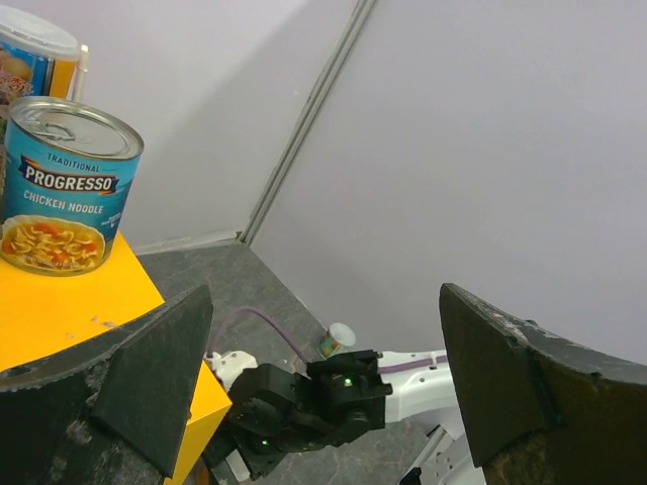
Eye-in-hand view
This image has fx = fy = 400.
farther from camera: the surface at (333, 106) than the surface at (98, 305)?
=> yes
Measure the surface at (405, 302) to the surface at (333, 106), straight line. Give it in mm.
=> 518 millimetres
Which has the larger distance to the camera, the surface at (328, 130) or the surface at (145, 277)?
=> the surface at (328, 130)
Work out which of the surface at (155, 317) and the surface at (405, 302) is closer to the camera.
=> the surface at (155, 317)
